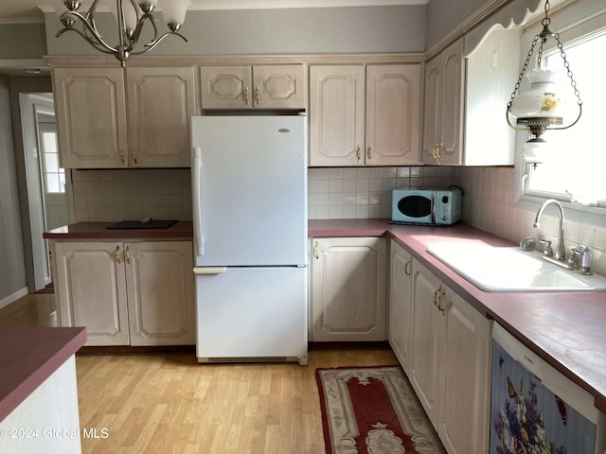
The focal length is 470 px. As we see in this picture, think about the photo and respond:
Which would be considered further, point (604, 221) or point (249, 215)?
point (249, 215)

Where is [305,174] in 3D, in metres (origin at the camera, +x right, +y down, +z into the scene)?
(0.01, -0.32, 2.86)

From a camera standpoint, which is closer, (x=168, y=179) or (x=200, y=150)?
(x=200, y=150)

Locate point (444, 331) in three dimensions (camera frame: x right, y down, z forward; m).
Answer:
(0.60, 0.44, 1.97)

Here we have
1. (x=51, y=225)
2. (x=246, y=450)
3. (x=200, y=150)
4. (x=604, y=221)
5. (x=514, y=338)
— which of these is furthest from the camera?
(x=51, y=225)

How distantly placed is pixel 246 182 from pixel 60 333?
5.64ft

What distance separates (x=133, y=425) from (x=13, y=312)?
249 cm

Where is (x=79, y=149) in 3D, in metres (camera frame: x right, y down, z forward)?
(-1.54, -0.53, 3.20)

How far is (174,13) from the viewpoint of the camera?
5.83 ft

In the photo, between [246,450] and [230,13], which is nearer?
[246,450]

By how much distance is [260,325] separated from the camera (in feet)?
9.87

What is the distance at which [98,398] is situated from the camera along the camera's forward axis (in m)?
2.66

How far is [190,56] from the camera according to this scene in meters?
3.13

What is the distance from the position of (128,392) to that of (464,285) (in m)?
2.05

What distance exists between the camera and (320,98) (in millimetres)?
3174

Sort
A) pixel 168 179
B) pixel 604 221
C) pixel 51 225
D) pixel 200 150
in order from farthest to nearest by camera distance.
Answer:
pixel 51 225
pixel 168 179
pixel 200 150
pixel 604 221

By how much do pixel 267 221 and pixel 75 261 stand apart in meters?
1.34

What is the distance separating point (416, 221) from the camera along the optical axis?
3.23 m

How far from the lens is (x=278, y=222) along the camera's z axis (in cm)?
288

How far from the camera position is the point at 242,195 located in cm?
284

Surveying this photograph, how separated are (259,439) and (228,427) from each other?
19 cm

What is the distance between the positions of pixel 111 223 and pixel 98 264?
18.9 inches

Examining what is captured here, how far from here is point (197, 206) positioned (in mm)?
2814
